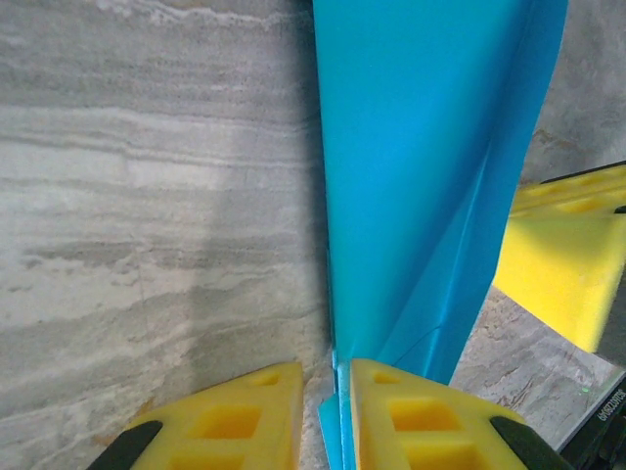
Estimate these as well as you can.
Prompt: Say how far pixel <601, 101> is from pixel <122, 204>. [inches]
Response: 7.1in

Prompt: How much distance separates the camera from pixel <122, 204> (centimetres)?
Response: 6.1cm

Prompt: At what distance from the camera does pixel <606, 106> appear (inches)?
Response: 6.3in

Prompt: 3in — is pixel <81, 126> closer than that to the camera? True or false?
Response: true

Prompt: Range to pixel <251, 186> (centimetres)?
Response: 7.3cm

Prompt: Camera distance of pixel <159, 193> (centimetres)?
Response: 6.3cm

